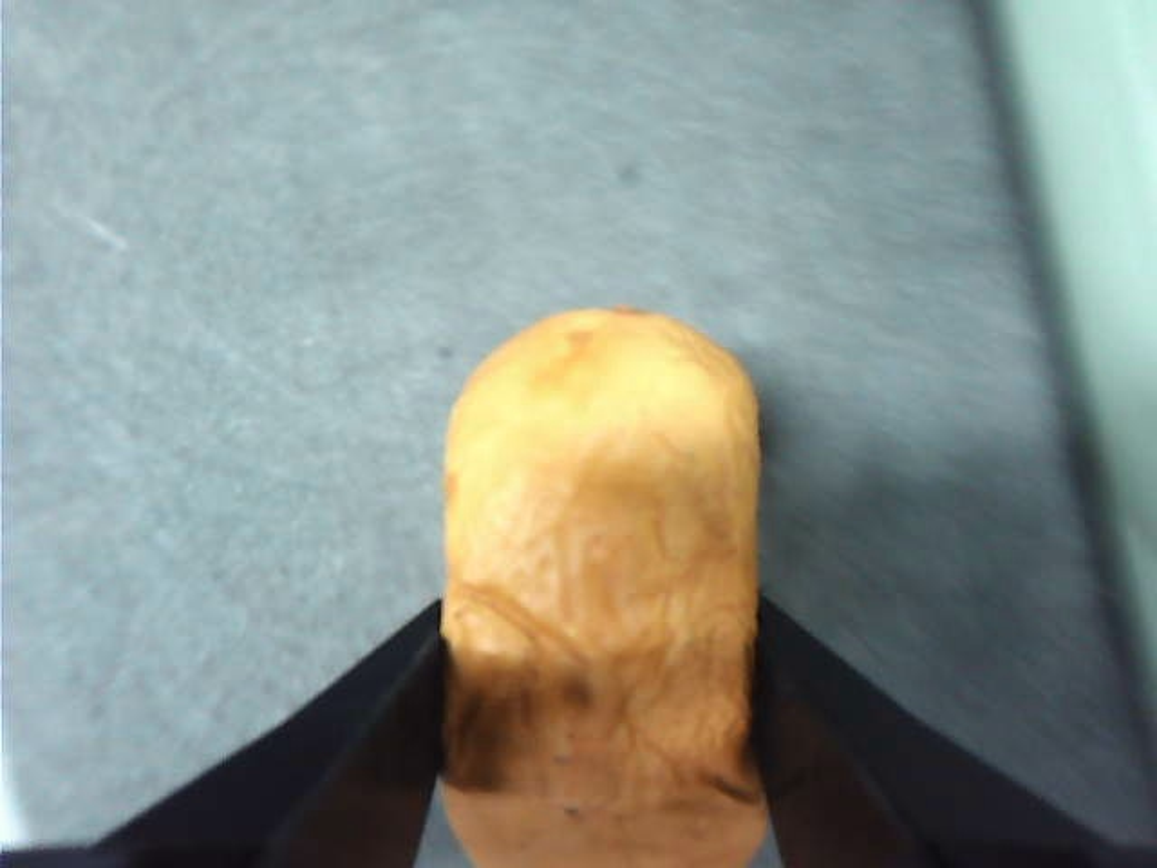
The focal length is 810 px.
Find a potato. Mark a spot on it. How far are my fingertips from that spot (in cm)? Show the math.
Where the fingertips would meet: at (599, 626), depth: about 12.3 cm
Potato: at (604, 434), depth: about 10.3 cm
Forward = object depth - fingertip depth = 10.3 - 12.3 = -2.0 cm
Right of the fingertips: about 0.0 cm
Down from the fingertips: about -2.9 cm
Total distance = sqrt(forward^2 + right^2 + down^2) = sqrt((-2.0)^2 + 0.0^2 + (-2.9)^2) = 3.5 cm
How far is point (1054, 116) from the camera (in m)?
0.128
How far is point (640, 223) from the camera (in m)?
0.160
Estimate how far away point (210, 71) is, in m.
0.155
